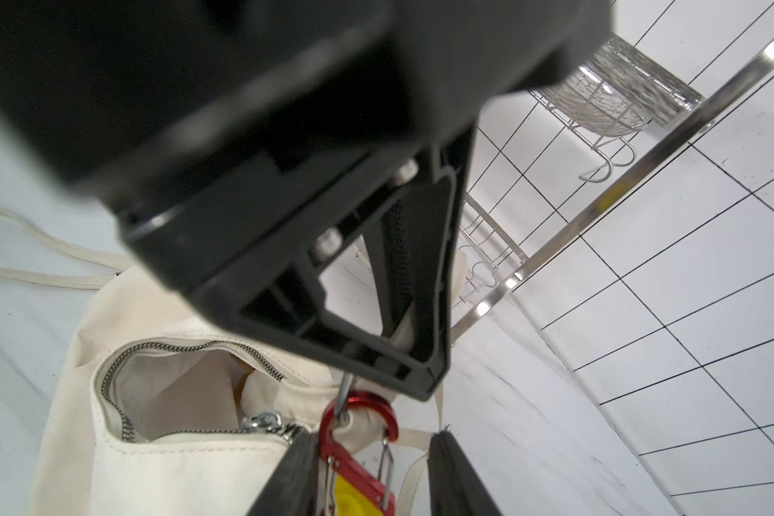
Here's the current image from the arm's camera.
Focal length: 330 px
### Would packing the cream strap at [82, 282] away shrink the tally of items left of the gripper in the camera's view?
yes

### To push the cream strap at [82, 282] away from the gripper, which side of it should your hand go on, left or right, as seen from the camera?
right

